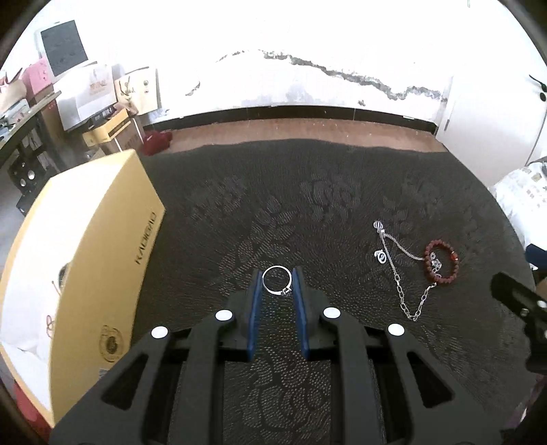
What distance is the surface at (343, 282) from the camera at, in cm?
The camera is 20.5 cm from the surface at (343, 282).
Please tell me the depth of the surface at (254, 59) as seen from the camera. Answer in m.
Its depth is about 1.064 m.
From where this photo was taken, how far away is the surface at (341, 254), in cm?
Close to 22.6 cm.
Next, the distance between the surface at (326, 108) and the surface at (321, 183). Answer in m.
Around 1.323 m, point to point.
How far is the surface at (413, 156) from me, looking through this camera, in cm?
About 35.0 cm from the camera.
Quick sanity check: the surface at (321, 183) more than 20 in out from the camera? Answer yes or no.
no
